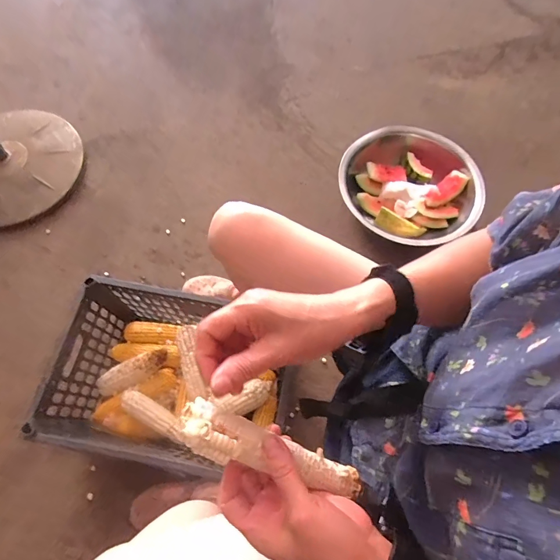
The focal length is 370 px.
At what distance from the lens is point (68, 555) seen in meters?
0.743

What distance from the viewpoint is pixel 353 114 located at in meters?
1.206

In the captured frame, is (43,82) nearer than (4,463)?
No

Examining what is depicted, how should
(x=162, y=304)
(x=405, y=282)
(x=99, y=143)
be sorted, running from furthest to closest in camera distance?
1. (x=99, y=143)
2. (x=162, y=304)
3. (x=405, y=282)

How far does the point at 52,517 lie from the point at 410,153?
122.1 centimetres

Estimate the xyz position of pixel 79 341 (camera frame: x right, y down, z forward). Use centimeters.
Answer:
(-39.5, 12.1, 72.4)

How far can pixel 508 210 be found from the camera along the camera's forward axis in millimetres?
332

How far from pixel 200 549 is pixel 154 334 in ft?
1.729

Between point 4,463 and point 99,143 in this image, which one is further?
point 99,143

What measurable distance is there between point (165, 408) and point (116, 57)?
1.270 metres

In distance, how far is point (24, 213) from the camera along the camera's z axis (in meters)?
1.030

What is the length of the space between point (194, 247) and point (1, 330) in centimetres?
52.3

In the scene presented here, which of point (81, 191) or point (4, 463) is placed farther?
point (81, 191)

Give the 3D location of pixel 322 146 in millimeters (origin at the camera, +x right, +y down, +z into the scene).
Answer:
(135, -420, 1155)

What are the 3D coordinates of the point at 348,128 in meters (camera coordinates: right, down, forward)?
(0.223, -0.496, 1.197)

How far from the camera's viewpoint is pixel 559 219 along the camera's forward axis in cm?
28.1

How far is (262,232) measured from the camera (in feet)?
1.578

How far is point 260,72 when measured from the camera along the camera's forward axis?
1.251 m

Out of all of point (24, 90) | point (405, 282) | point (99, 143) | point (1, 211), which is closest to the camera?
point (405, 282)

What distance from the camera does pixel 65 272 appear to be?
1003mm

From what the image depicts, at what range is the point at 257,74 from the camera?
1.256m

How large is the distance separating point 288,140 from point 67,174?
0.668 metres

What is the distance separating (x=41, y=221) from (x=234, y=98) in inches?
29.33
